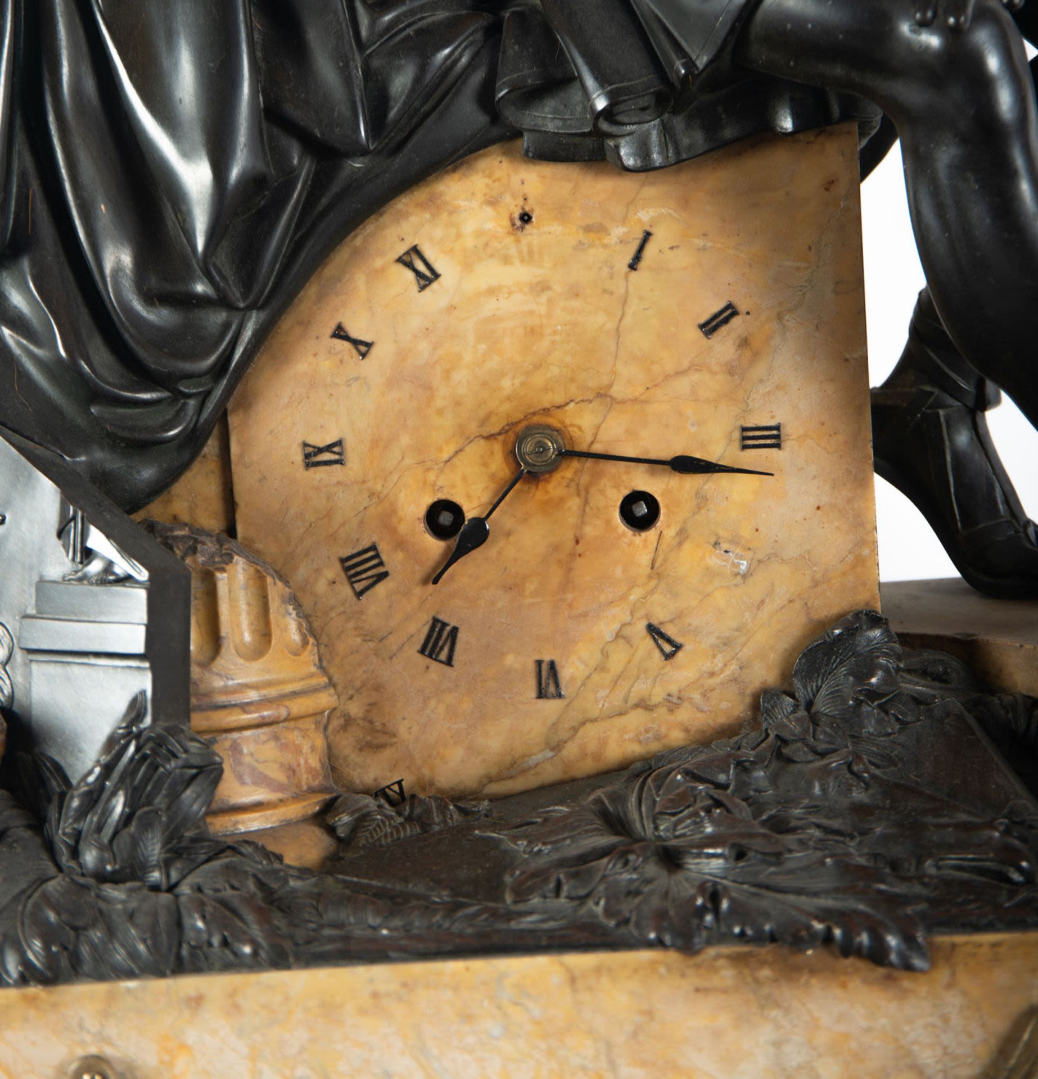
<question>the spot at pixel (161,713) further from lens than the yellow marble dial at (576,538)
Yes or no?</question>
<answer>No</answer>
<question>Range to the minute hand at (671,463)?</question>
<answer>47.0 centimetres</answer>
<question>Which one is farther, camera-wise: the spot at pixel (660,297) or the spot at pixel (171,671)?</question>
<answer>The spot at pixel (660,297)</answer>
<question>What is the distance between the yellow marble dial at (576,538) and the spot at pixel (672,547), measured point to point?</question>
<answer>2.2 centimetres</answer>
<question>For this image, determine the depth of the spot at pixel (672,547).</question>
<answer>47.2 centimetres</answer>
<question>What's the distance between the spot at pixel (161,713) and the minute hand at (671,463)?</question>
<answer>13.6 centimetres</answer>
